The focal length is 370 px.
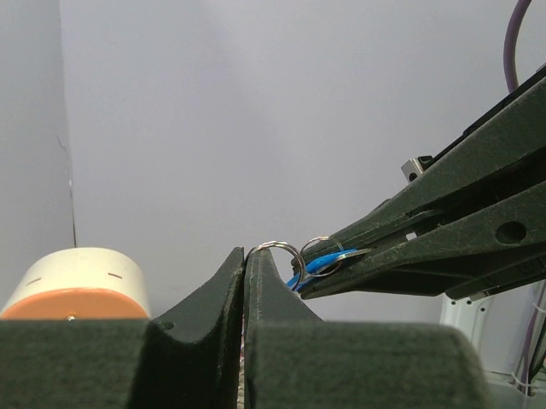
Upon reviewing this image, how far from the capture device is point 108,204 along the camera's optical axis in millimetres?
855

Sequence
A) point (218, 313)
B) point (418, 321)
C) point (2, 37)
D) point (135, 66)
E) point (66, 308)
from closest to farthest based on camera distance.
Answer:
point (218, 313) → point (66, 308) → point (2, 37) → point (135, 66) → point (418, 321)

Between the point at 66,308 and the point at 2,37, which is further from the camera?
the point at 2,37

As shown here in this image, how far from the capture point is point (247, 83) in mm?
734

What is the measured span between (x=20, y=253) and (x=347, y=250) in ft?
2.65

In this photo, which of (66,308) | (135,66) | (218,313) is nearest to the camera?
(218,313)

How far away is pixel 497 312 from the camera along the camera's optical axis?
758 millimetres

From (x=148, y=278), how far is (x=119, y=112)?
39.1 centimetres

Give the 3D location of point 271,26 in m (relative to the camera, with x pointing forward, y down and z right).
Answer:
(0.701, -0.337, -0.003)

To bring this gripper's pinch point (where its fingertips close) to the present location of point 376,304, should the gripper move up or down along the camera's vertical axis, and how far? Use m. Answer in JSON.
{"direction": "down", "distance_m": 0.201}

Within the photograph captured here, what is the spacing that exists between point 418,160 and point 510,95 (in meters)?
0.07

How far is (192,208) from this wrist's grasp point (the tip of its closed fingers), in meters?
0.69

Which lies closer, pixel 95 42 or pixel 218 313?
pixel 218 313

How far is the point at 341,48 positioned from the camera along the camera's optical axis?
69.1 centimetres

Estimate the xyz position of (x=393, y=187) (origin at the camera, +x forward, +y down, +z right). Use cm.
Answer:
(74.1, -3.3, 24.0)

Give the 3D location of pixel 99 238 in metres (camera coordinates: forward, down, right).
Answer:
(0.884, 0.082, -0.422)

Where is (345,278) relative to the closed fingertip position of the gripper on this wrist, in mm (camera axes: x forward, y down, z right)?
(1, 9, 40)

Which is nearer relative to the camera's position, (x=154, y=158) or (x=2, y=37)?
(x=2, y=37)

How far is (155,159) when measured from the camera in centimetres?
80.7

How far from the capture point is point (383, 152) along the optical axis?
728 mm

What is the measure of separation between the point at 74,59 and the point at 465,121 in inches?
31.50

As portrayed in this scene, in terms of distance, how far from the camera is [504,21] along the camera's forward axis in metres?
0.64

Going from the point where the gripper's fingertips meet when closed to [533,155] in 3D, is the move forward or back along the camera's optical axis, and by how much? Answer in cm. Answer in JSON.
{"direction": "back", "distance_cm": 1.8}

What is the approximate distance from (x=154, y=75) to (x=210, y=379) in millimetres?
801

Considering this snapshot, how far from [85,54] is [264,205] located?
497mm

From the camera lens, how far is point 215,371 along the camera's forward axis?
5.0 centimetres

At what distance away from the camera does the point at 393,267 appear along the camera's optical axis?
0.15 meters
